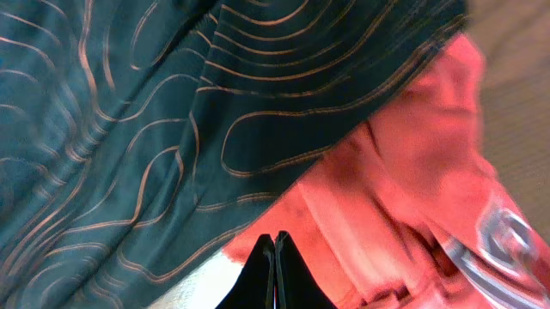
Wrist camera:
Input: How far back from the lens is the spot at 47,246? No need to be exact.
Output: 18 centimetres
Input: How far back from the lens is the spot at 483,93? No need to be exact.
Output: 17 centimetres
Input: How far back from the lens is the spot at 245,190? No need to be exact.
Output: 17 centimetres
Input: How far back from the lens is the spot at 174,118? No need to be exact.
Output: 18 centimetres
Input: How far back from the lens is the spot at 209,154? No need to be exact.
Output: 17 centimetres
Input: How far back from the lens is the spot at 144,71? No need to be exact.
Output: 18 centimetres
